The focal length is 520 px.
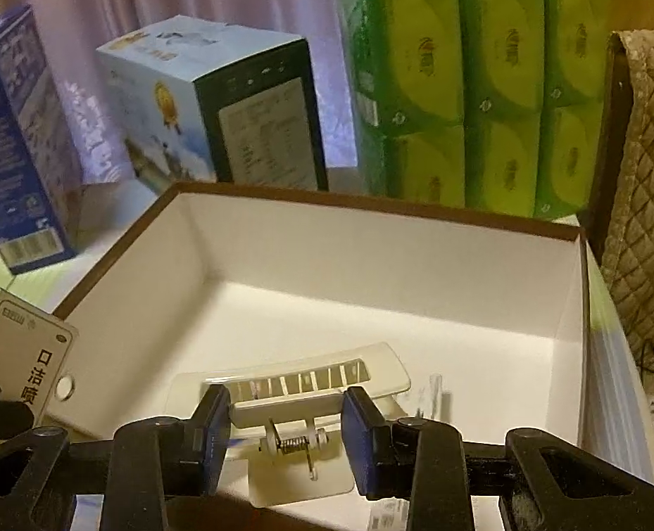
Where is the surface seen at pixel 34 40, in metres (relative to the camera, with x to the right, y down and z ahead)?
(-0.363, -0.287, 0.548)

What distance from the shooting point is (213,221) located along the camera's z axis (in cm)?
45.4

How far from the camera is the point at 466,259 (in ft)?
1.281

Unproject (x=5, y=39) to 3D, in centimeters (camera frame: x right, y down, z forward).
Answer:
(-33.1, -24.0, 44.2)

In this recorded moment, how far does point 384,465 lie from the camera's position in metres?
0.092

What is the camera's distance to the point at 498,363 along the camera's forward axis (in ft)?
1.306

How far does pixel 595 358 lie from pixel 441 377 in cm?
13.5

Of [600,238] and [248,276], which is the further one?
[600,238]

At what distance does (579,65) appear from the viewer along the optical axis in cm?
42.6

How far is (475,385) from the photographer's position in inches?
15.13

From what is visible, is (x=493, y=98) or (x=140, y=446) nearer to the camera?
(x=140, y=446)

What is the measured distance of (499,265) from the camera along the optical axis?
38.3 cm

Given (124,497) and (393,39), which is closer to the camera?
(124,497)

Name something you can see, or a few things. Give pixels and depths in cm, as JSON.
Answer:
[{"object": "white plastic clip", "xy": [309, 392], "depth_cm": 14.6}, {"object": "green box", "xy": [3, 349], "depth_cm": 21.3}]

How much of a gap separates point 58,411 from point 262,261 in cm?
21.8

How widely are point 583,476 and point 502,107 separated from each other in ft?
1.359

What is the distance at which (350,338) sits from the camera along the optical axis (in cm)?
43.3

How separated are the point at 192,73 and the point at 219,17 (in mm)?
1012
